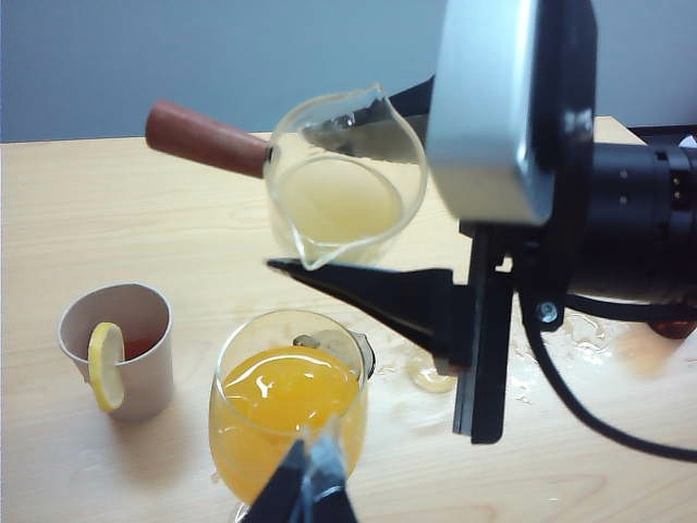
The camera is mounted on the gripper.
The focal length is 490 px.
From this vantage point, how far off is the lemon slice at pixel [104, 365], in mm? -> About 304mm
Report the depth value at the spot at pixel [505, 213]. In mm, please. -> About 107mm
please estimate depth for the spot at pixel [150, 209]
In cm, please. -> About 57.6cm
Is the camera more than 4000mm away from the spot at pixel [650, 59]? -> No
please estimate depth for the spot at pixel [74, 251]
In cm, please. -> About 51.6cm
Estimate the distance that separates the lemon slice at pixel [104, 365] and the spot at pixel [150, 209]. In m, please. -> About 0.311m
